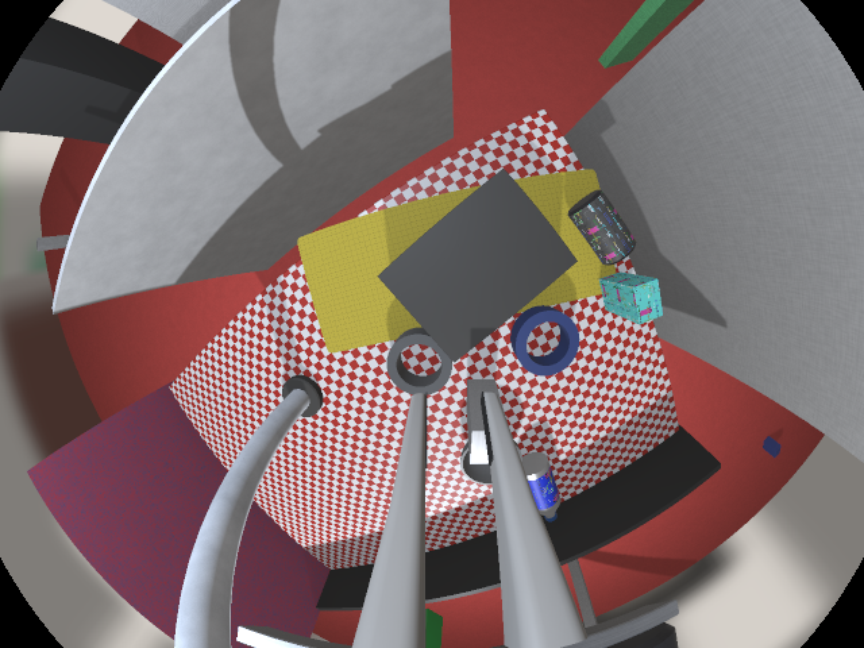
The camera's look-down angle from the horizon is 76°.
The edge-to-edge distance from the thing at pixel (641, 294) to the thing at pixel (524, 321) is 7.9 centimetres.
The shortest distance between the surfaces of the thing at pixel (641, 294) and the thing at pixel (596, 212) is 2.6 centimetres.
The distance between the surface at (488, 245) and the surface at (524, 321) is 14.5 centimetres.
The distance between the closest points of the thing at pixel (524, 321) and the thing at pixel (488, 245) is 3.3 centimetres.
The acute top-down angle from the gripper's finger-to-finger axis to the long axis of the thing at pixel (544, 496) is 66°.
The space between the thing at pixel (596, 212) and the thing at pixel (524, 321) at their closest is 11.0 centimetres.
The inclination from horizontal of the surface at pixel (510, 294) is 0°.
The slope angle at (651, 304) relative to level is 0°.
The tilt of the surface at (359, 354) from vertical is 90°.
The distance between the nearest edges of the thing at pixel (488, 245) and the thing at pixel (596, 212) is 5.3 centimetres.
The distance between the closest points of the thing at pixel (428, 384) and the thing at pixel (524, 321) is 10.6 centimetres.
